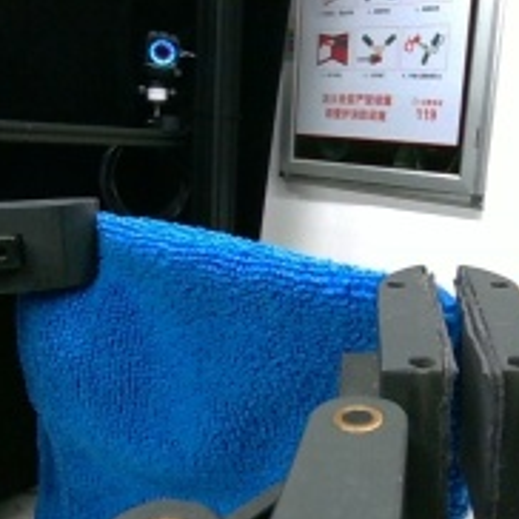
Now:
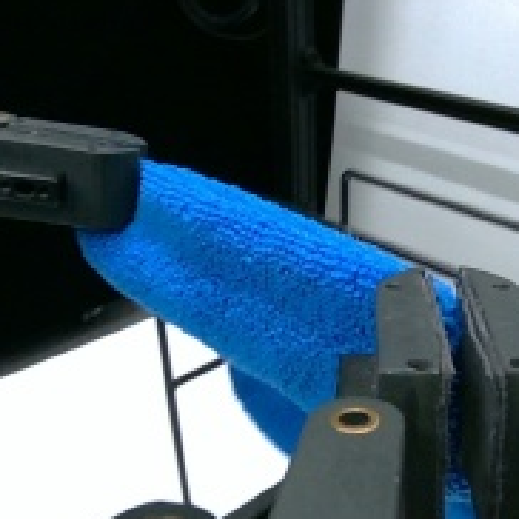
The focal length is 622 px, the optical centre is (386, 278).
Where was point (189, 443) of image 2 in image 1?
out of view
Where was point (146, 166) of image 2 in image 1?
moved
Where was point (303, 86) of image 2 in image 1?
hidden
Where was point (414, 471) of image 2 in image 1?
on the gripper
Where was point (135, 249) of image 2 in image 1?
moved
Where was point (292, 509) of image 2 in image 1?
on the gripper
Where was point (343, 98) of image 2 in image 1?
hidden
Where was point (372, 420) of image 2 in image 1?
on the gripper
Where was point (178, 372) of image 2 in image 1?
out of view
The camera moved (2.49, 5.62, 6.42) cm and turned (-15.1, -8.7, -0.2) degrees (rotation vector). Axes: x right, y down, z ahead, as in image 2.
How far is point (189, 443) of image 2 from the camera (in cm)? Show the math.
In image 1: out of view, so can't triangulate
Estimated depth ≈ 50.1 cm
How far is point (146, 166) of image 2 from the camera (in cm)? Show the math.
In image 1: it moved, so can't triangulate
Estimated depth ≈ 18.6 cm
